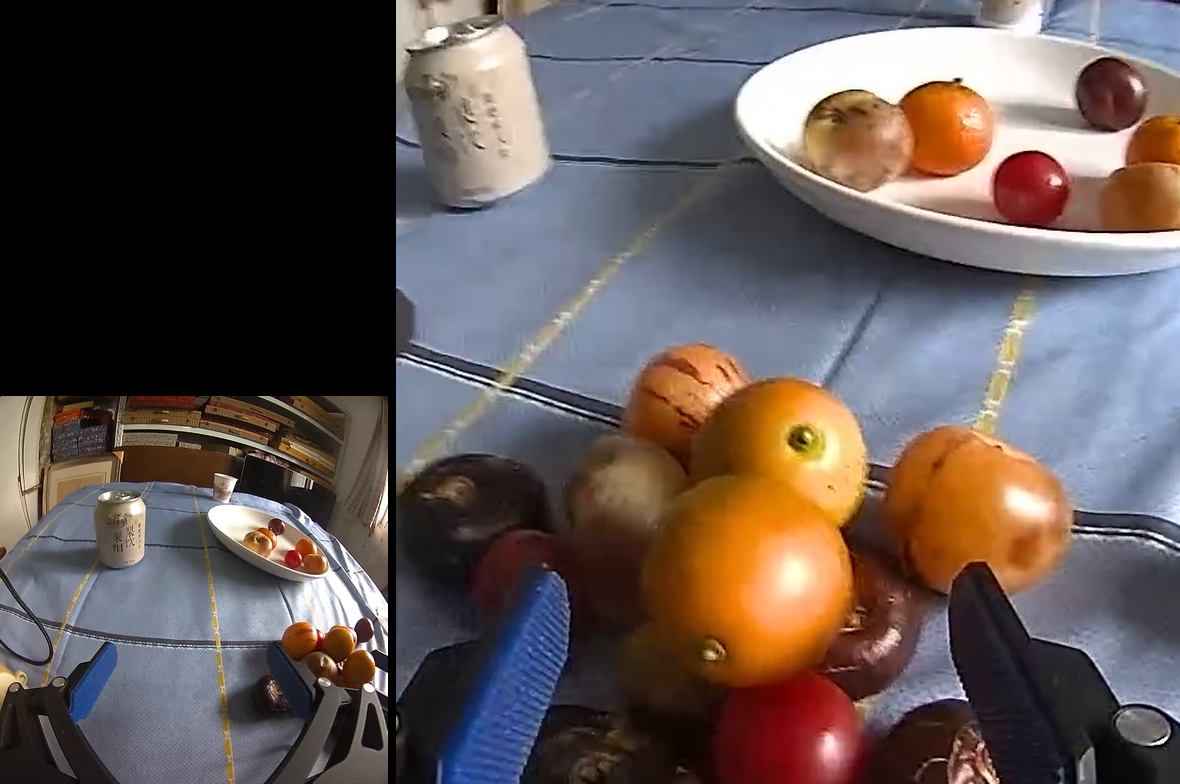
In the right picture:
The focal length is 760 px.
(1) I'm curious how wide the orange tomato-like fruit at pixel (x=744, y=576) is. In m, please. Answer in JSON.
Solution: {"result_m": 0.038}
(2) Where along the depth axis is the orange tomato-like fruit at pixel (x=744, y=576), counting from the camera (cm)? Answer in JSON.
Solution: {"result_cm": 11.9}
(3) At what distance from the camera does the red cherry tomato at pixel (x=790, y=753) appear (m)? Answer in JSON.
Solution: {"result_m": 0.125}
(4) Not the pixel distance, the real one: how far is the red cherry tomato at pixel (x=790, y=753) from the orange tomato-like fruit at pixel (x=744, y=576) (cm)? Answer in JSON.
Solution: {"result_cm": 3.6}
